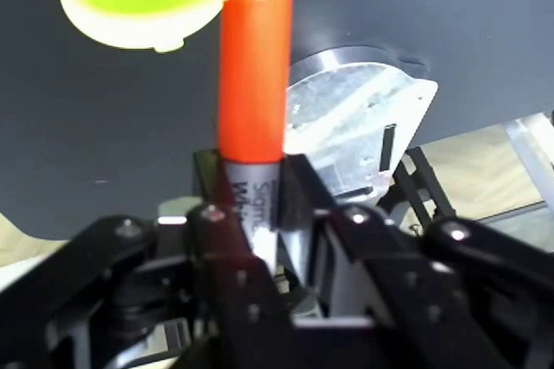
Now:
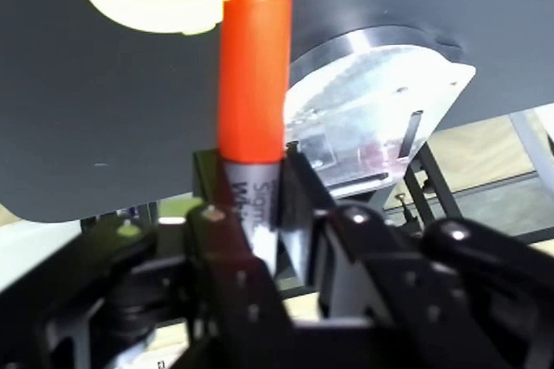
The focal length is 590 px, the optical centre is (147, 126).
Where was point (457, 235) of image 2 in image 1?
on the gripper
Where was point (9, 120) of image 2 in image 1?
[15, 140]
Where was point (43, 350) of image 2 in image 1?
on the gripper
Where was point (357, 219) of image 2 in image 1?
on the gripper
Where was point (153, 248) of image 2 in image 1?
on the gripper
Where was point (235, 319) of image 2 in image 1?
on the gripper
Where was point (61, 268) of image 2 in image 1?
on the gripper
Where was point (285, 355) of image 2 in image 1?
on the gripper
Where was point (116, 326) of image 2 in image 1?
on the gripper
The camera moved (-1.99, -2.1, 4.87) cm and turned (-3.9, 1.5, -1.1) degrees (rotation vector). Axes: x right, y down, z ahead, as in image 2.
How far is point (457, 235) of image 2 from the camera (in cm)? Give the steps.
In image 1: it moves with the camera, so can't triangulate
Depth ≈ 11.9 cm
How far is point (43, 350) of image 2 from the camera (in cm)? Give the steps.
In image 1: it moves with the camera, so can't triangulate
Depth ≈ 9.0 cm
